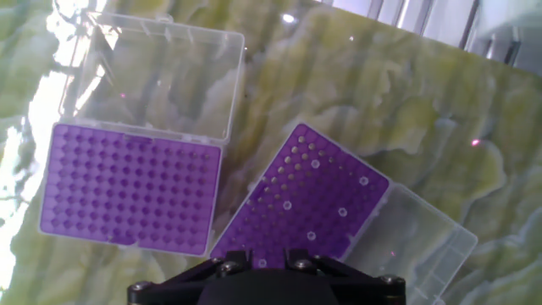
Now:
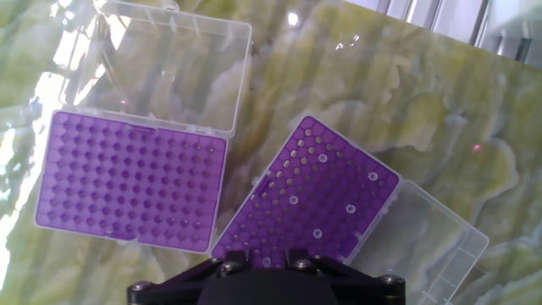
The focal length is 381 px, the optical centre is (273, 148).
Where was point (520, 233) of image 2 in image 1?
[507, 231]
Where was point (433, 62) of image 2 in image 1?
[422, 66]
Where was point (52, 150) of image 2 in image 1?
[53, 160]
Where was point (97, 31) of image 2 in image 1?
[94, 42]
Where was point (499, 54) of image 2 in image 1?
[488, 58]
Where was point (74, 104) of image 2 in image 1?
[74, 115]
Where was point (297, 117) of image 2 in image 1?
[291, 123]
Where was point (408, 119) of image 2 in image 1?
[399, 123]
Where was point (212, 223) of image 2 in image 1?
[208, 227]
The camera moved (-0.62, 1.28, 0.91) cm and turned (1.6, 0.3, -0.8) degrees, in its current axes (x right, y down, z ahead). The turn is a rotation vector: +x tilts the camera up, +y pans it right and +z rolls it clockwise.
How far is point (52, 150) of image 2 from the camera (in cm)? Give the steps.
Same point in image 1: (53, 160)
Lens distortion: small
Without the rotation = (53, 160) rotated by (-1.6, -0.3, 0.8) degrees = (50, 168)
Shift in y = 168 - 150 = 18 px
Pixels from centre = 168 - 148 = 20 px
Depth = (focal length * move down - pixels from centre * move ahead) / shift = (381 * 1.28 - 20 * 0.91) / 18 = (487.68 - 18.2) / 18 = 469.48 / 18 = 26.1 cm
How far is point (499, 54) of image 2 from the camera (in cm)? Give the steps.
Same point in image 1: (488, 58)
Lens distortion: small
Without the rotation = (488, 58) rotated by (-1.6, -0.3, 0.8) degrees = (485, 72)
Shift in y = 72 - 54 = 18 px
Pixels from centre = 72 - 148 = -76 px
Depth = (focal length * move down - pixels from centre * move ahead) / shift = (381 * 1.28 - (-76) * 0.91) / 18 = (487.68 - (-69.16)) / 18 = 556.84 / 18 = 30.9 cm
